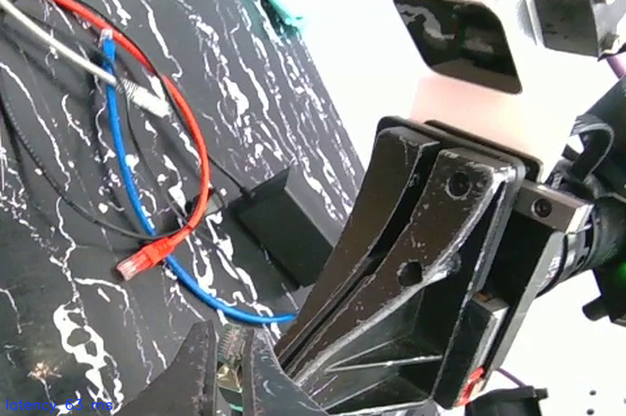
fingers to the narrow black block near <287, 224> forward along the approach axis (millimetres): 250
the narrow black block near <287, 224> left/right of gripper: right
